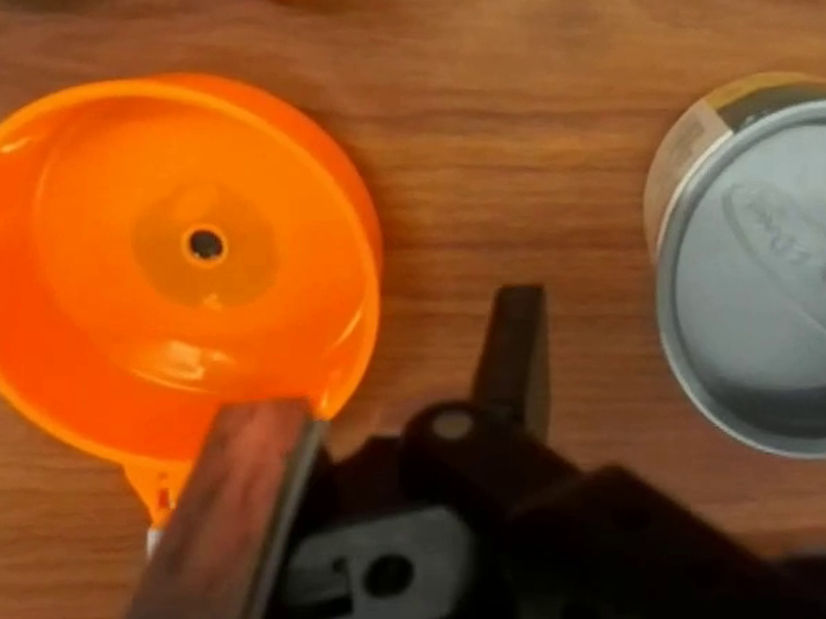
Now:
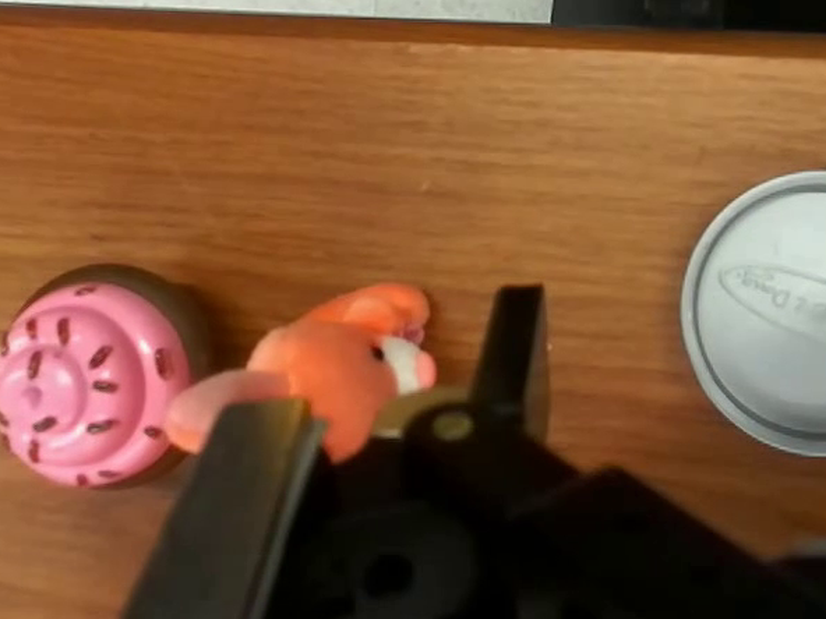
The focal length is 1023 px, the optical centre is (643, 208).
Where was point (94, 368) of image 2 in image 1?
out of view
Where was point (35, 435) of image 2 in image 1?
out of view
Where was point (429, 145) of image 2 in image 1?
out of view
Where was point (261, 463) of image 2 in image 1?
on the gripper
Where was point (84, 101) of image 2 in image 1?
out of view
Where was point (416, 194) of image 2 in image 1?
out of view
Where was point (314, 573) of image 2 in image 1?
on the gripper
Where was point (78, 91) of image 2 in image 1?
out of view
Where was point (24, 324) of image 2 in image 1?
out of view
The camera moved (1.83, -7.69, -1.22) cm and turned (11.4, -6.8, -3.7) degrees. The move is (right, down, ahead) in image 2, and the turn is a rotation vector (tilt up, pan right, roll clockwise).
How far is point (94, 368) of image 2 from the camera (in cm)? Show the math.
Match in image 1: out of view, so can't triangulate
Depth by eye ≈ 21.8 cm
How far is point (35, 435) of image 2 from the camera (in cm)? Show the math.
Match in image 1: out of view, so can't triangulate
Depth by eye ≈ 21.7 cm
